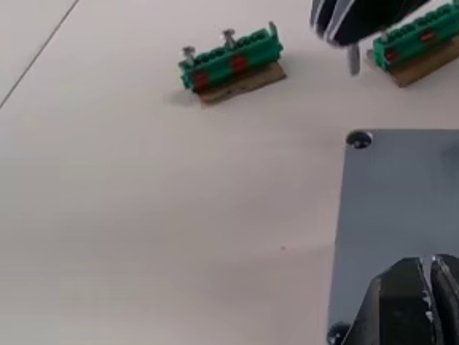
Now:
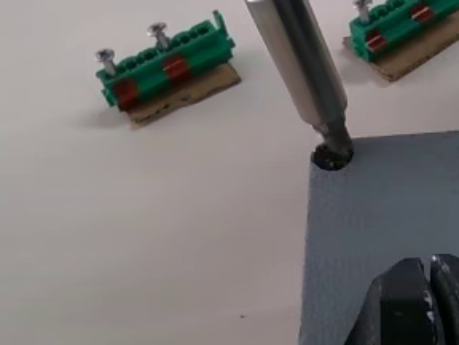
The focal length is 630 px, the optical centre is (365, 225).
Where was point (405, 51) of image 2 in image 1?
[414, 65]
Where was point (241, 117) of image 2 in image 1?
[286, 105]
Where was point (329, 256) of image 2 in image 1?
[358, 197]
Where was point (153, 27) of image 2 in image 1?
[225, 32]
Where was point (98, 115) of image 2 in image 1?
[176, 95]
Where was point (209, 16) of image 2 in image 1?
[266, 26]
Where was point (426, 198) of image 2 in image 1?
[419, 168]
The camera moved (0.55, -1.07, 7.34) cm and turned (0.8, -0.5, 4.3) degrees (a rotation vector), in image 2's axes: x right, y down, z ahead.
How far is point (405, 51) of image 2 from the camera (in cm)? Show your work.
In image 1: (414, 65)
Lens distortion: small
With the camera's turn undone = (414, 65) rotated by (-0.8, 0.5, -4.3) degrees = (408, 71)
Shift in y = 71 - 51 = 20 px
Pixels from centre = 71 - 225 = -154 px
Depth = (focal length * move down - pixels from centre * move ahead) / shift = (630 * (-1.07) - (-154) * 7.34) / 20 = (-674.1 - (-1130.36)) / 20 = 456.26 / 20 = 22.8 cm
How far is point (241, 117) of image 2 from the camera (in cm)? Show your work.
In image 1: (286, 105)
Lens distortion: small
With the camera's turn undone = (286, 105) rotated by (-0.8, 0.5, -4.3) degrees = (283, 120)
Shift in x = 283 - 241 = 42 px
Pixels from centre = 283 - 365 = -82 px
Depth = (focal length * move right - pixels from centre * move ahead) / shift = (630 * 0.55 - (-82) * 7.34) / 42 = (346.5 - (-601.88)) / 42 = 948.38 / 42 = 22.6 cm
